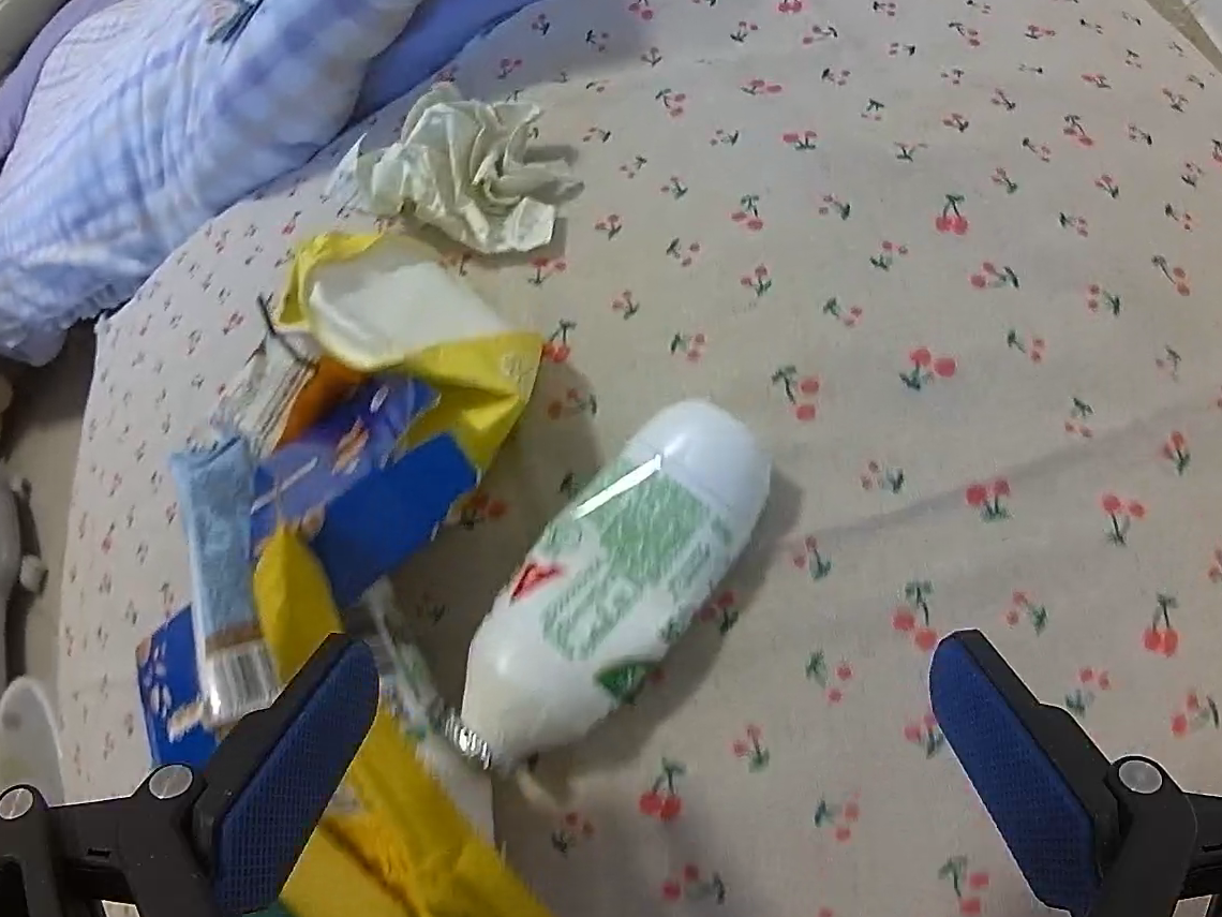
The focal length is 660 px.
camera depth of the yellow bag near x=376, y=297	7.9 inches
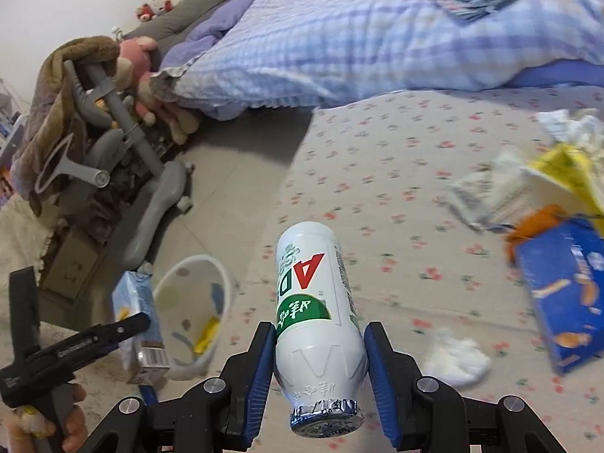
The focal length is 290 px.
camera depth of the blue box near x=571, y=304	5.7 inches
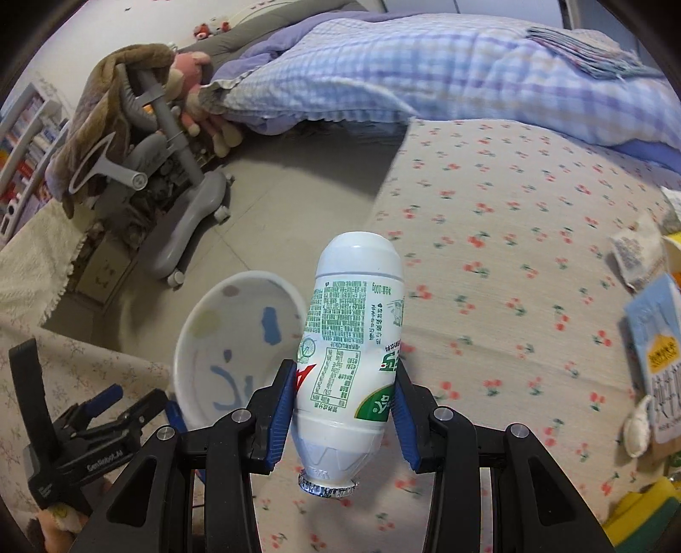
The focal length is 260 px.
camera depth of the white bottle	4.0 inches
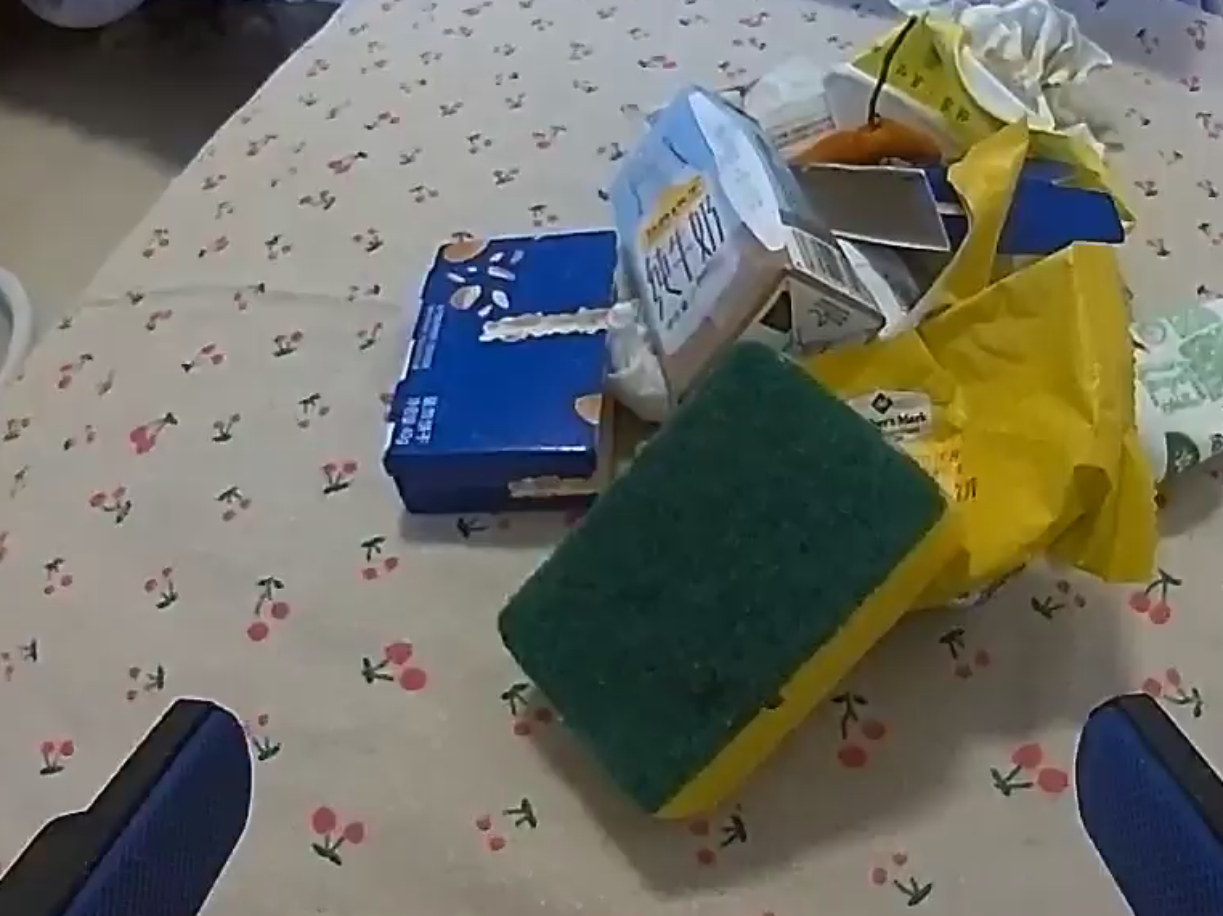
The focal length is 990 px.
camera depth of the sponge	7.4 inches
